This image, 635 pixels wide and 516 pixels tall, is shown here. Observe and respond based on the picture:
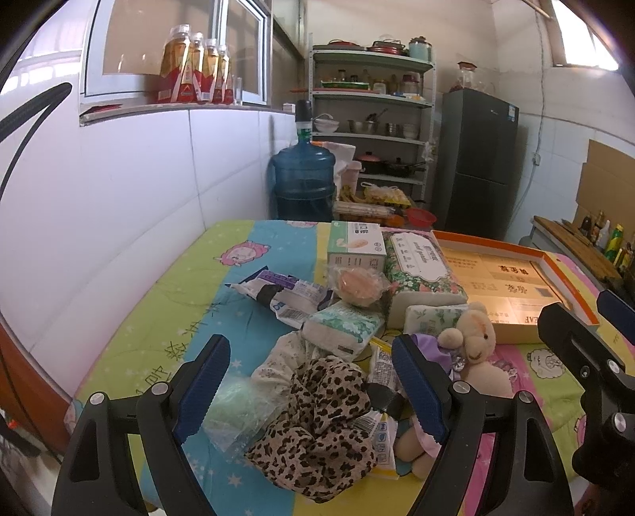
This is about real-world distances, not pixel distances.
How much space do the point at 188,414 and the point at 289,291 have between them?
0.209 meters

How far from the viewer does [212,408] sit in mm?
144

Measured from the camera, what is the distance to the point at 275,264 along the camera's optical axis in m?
0.363

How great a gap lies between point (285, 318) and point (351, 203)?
3.102ft

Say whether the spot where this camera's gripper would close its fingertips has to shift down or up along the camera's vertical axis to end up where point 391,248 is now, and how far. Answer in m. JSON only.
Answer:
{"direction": "up", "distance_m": 0.064}

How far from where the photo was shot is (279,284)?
0.870 ft

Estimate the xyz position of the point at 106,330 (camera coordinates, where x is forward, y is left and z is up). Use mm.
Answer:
(232, 275, -78)

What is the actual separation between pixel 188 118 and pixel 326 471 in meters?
0.559

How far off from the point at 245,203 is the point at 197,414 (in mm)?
741

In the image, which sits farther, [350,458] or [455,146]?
[455,146]

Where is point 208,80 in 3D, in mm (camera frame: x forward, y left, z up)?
(378, 230, 419)

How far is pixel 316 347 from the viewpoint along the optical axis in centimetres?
20.8

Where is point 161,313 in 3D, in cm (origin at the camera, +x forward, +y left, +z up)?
(27.1, 19.6, -5.5)

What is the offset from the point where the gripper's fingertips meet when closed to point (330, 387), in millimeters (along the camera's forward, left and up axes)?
(14, -11, -39)

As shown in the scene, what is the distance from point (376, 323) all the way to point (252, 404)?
13.6 centimetres

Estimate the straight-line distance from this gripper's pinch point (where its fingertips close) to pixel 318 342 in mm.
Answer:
77

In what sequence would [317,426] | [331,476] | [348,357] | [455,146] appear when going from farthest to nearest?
[455,146] → [348,357] → [317,426] → [331,476]

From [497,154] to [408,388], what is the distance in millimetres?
2180

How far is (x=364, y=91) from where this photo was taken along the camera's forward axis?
4.938 ft

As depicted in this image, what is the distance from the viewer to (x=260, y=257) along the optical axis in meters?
0.380

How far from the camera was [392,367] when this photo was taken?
0.178 metres

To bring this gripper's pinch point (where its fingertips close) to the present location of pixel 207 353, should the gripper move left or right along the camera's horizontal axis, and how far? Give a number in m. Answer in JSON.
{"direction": "left", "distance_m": 0.043}

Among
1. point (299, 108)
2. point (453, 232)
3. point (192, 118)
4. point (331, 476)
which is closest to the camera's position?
point (331, 476)

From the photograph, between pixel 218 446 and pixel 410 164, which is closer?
pixel 218 446

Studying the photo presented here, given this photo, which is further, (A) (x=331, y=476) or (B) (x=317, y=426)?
(B) (x=317, y=426)

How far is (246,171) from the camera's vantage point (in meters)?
0.711

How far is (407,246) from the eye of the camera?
0.943 feet
